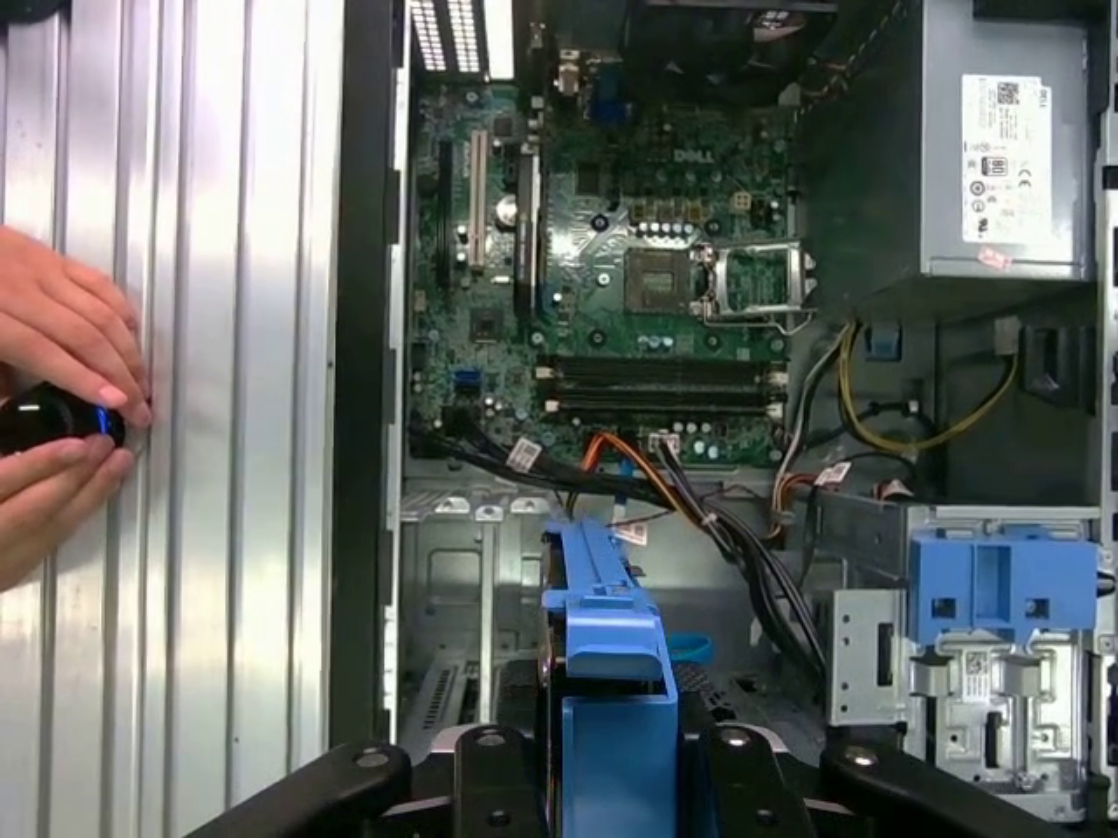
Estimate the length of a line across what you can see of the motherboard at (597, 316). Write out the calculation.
Real span ~ 20.4 cm
Opposite edges: (590, 431), (610, 119)
Span in pixels = sqrt((610 - 590)**2 + (431 - 119)**2) = 313 px
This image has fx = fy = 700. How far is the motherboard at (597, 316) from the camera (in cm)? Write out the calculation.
Depth = focal length * real span / span in pixels = 700 * 20.4 / 313 = 45.6 cm
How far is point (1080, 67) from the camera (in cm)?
31.8
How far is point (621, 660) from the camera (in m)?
0.128
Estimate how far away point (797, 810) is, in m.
0.093
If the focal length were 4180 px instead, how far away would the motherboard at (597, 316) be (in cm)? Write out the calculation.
Depth = focal length * real span / span in pixels = 4180 * 20.4 / 313 = 272.4 cm
